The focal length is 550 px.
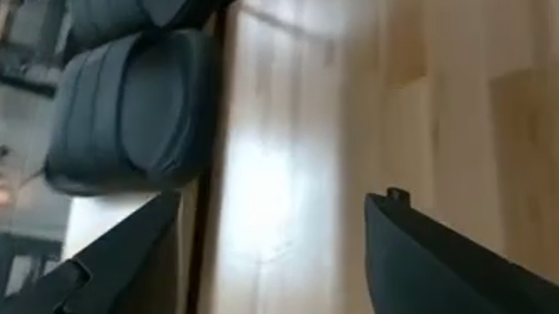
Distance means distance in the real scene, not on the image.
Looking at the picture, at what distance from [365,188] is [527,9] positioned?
164 millimetres

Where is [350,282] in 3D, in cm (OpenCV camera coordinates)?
(5.0, 9.2, 41.0)

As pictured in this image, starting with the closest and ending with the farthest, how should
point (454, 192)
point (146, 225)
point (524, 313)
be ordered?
point (524, 313)
point (146, 225)
point (454, 192)

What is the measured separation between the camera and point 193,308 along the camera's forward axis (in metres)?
0.57

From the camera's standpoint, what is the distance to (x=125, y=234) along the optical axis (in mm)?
83

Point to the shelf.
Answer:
(99, 215)

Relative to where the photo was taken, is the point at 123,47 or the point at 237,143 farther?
the point at 237,143

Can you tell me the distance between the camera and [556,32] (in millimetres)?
329

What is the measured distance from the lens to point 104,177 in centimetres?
32.7

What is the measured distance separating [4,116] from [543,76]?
3.62 meters

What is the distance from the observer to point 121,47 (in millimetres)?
320

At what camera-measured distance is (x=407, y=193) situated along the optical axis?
0.39 m

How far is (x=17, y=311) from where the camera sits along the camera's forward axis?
0.196 feet

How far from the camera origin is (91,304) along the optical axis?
0.204 feet

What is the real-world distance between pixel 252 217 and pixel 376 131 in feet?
0.54

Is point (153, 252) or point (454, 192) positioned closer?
point (153, 252)

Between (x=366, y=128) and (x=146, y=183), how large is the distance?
0.20 meters

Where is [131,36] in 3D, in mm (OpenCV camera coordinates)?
(-91, -74, 322)
